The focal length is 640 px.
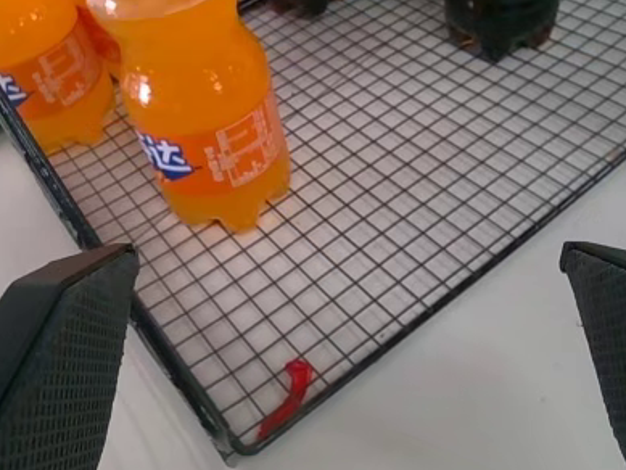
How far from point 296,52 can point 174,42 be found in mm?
167

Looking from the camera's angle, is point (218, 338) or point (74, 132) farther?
point (74, 132)

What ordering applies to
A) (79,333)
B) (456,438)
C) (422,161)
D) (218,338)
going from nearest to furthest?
(79,333) < (456,438) < (218,338) < (422,161)

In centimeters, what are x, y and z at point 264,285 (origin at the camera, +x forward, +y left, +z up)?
(26.9, 2.1, -2.1)

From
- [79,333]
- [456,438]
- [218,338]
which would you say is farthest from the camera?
[218,338]

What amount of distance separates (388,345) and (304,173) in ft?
0.344

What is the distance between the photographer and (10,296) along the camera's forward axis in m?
0.077

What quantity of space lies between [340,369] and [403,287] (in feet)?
0.141

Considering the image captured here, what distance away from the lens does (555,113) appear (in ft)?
1.009

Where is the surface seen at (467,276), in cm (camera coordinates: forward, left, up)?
(25.5, -6.1, -1.6)

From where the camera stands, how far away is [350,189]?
29.7cm

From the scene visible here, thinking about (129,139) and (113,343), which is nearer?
(113,343)

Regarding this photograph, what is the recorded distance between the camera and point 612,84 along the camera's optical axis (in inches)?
12.39

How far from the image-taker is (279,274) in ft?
0.891

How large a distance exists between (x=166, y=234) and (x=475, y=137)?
0.155m

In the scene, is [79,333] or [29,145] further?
[29,145]

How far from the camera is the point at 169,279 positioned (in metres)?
0.279

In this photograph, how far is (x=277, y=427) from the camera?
22.4 cm

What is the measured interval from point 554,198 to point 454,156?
50mm

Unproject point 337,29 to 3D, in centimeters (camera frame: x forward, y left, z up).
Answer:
(38.2, -1.5, 12.6)

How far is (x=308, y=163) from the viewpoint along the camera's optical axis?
312 mm

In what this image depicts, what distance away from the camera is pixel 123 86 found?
0.241 m

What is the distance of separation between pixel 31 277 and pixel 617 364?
0.266ft
